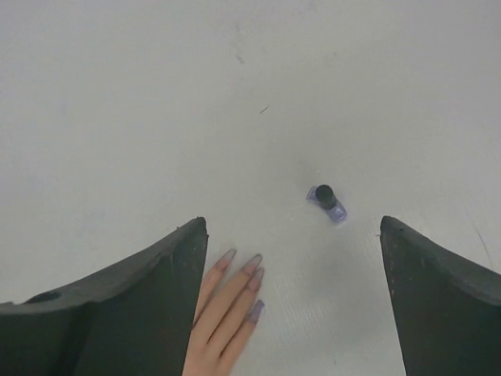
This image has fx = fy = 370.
Hey, is the small purple bottle within 200mm of your fingertips right now?
yes
